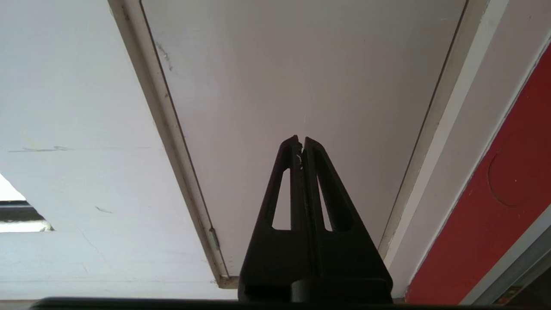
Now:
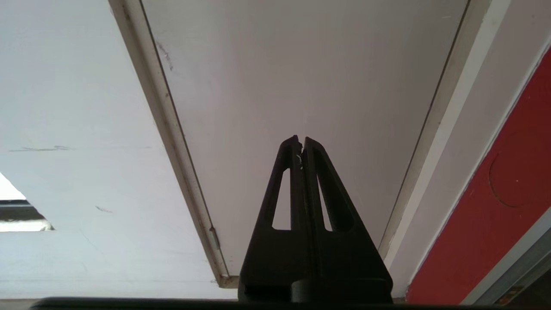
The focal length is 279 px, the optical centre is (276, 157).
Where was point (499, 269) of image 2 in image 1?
[498, 269]
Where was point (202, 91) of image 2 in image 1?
[201, 92]
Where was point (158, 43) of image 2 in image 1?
[157, 43]
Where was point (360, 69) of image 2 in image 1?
[359, 69]
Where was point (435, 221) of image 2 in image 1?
[434, 221]
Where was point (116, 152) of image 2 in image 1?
[116, 152]
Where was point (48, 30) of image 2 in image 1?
[48, 31]
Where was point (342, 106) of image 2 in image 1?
[341, 106]
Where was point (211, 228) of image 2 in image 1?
[210, 228]
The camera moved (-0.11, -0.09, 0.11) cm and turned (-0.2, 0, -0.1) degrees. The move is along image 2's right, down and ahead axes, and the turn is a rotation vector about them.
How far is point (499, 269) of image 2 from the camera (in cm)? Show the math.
Same point in image 1: (498, 269)
Lens distortion: small
Without the rotation = (498, 269) rotated by (0.2, 0, 0.1) degrees = (497, 268)
Disparity in x = 497 - 499 = -2 px, too small to triangulate
Estimated depth ≈ 52.7 cm
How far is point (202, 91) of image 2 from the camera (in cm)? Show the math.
Same point in image 1: (201, 92)
Lens distortion: small
Without the rotation = (201, 92) rotated by (0.2, 0, 0.1) degrees = (201, 91)
Disparity in x = 201 - 202 = -1 px, too small to triangulate
Estimated depth ≈ 52.1 cm
